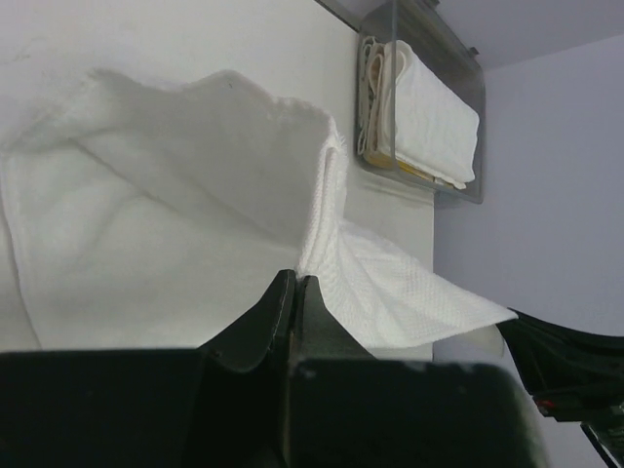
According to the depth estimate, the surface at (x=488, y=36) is 72.8 cm from the camera.
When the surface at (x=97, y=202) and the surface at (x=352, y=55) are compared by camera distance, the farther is the surface at (x=352, y=55).
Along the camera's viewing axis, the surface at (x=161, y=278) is 36.8 cm out.
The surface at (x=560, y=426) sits 75.4 cm from the camera.
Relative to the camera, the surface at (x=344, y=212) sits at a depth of 60.7 cm.
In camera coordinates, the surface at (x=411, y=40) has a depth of 63.9 cm.
